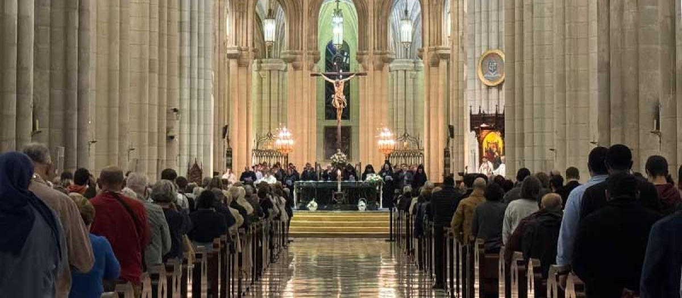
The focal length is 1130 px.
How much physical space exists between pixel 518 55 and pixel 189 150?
12.3 m

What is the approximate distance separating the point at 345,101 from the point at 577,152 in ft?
88.4

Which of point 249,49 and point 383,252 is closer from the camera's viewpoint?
point 383,252

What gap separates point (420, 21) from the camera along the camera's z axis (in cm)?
6488

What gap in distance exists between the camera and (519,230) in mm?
10086

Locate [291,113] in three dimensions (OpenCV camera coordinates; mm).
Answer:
(-2435, -1746, 56125)

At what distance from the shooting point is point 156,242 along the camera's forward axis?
9.89m

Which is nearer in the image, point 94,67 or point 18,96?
point 18,96

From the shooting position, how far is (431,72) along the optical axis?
2125 inches

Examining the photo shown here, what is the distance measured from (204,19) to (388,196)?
8796 mm

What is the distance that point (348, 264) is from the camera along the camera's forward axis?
22328mm

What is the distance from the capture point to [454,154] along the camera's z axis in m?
46.7

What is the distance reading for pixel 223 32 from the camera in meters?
46.6

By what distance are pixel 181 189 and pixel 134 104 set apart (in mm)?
11906

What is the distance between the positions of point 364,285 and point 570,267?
9973 mm

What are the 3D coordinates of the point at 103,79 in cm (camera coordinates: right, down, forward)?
(-530, -154, 2523)

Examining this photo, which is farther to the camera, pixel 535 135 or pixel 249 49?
pixel 249 49

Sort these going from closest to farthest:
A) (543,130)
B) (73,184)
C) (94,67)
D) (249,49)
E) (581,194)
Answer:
(581,194), (73,184), (94,67), (543,130), (249,49)

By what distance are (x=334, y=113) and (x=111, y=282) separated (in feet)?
178

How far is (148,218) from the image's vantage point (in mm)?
9812

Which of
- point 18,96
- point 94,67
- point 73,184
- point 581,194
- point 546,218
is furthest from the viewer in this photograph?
point 94,67

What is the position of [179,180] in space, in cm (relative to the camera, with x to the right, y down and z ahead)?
(-241, 47, 1689)

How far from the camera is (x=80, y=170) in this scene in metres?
11.9
